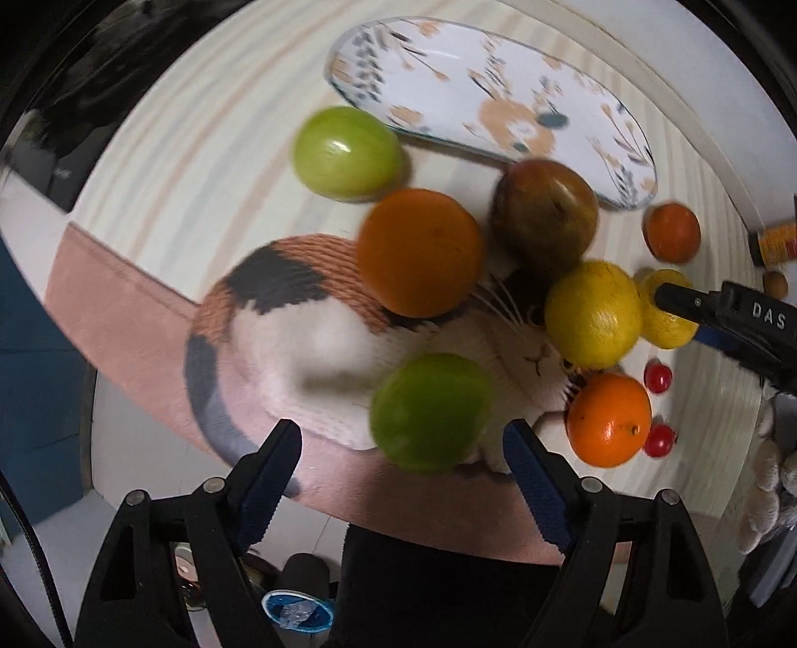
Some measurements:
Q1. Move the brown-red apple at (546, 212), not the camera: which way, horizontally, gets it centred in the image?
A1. left

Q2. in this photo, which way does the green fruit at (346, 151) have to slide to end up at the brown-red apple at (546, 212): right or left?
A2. right

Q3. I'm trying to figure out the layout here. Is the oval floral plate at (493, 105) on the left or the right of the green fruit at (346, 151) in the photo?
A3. right

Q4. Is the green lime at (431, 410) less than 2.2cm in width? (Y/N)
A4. N

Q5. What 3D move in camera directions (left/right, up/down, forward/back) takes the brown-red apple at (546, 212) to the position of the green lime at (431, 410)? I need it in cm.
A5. left by 5.7, down by 9.1, forward by 0.1

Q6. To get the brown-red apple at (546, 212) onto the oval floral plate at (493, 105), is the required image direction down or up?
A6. up

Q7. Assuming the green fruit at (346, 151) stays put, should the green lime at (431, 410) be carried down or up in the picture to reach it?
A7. up

